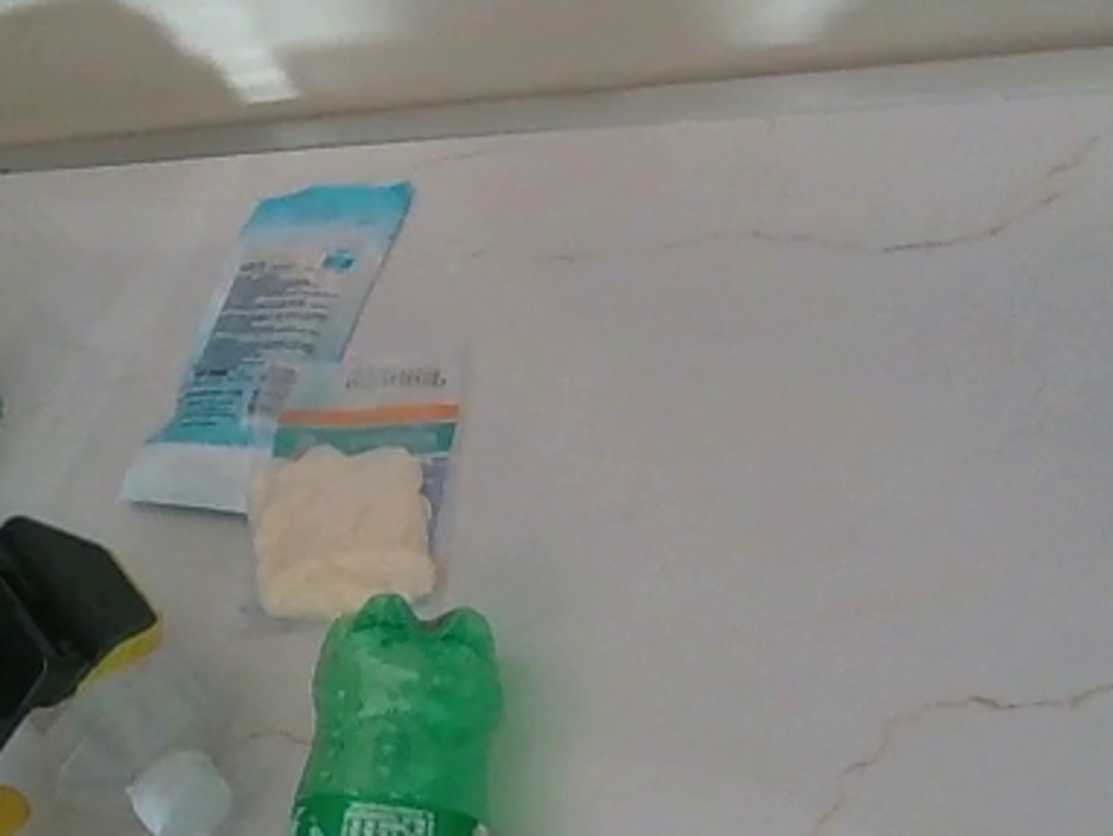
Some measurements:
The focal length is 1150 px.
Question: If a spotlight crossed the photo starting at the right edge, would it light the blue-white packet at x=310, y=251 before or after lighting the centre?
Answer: after

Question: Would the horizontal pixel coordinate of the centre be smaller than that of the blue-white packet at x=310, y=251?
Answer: no

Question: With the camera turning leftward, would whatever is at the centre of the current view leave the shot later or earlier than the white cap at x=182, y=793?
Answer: earlier

